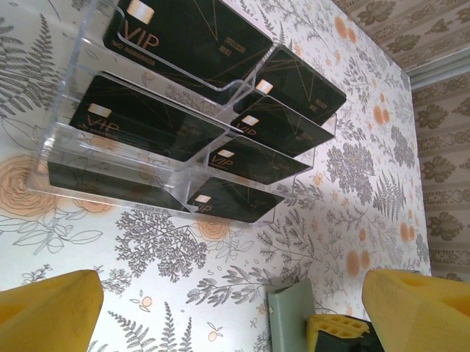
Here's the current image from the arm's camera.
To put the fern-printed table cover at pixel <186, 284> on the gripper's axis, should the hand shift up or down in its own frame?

down

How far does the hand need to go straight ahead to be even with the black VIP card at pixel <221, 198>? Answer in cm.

about 13.9 cm

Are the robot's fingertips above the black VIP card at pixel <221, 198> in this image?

no

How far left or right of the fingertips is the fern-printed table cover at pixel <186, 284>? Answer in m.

left 0.045 m

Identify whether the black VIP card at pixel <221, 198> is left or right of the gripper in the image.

left

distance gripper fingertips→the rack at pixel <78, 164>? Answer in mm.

about 162 mm

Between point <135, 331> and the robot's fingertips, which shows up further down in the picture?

point <135, 331>

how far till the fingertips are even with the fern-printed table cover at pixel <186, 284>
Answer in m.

about 0.109 m

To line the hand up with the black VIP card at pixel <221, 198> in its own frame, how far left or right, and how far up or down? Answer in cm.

left 1.6 cm and down 5.0 cm

